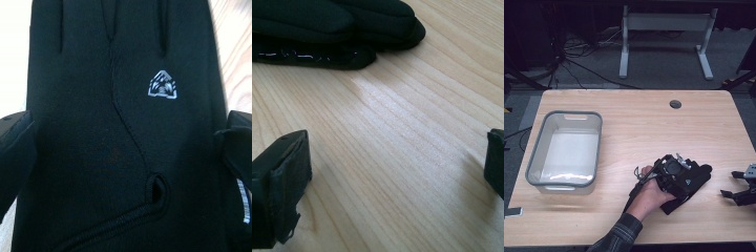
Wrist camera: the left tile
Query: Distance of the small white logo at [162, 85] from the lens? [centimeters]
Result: 11.6
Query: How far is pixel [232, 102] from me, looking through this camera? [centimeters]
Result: 13.5
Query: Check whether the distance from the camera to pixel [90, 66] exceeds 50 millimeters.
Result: Yep.
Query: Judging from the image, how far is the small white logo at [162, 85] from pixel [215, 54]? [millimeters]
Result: 48
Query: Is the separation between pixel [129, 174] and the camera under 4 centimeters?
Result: Nope.
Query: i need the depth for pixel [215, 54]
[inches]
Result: 5.5
